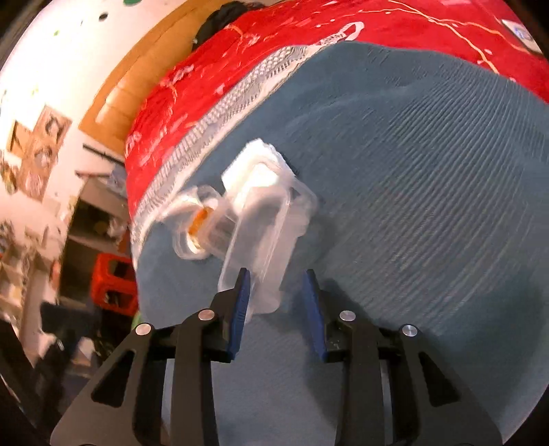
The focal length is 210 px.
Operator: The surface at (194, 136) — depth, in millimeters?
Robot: In camera coordinates, the surface at (194, 136) has a depth of 441 millimeters.
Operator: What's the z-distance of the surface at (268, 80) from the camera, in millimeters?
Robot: The estimated depth of the surface at (268, 80) from the camera is 356 millimeters.
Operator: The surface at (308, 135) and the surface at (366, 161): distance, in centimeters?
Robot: Straight-line distance, the surface at (308, 135) to the surface at (366, 161): 8.6 centimeters.
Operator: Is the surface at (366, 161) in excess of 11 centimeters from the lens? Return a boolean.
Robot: true
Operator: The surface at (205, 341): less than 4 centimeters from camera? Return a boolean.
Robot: false
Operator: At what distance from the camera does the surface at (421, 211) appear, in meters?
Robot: From the viewpoint of this photo, the surface at (421, 211) is 0.113 meters away.
